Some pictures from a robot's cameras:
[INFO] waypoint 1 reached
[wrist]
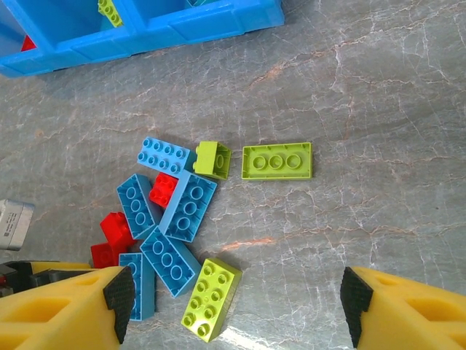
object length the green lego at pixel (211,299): 2.6 inches.
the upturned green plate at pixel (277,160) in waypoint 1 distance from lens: 10.3 inches.
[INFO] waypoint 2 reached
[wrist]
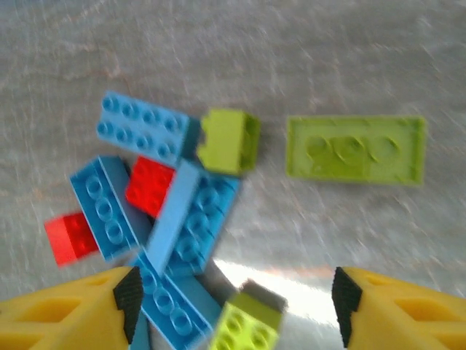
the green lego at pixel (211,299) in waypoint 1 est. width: 1.4 inches.
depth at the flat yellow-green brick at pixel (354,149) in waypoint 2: 5.7 inches.
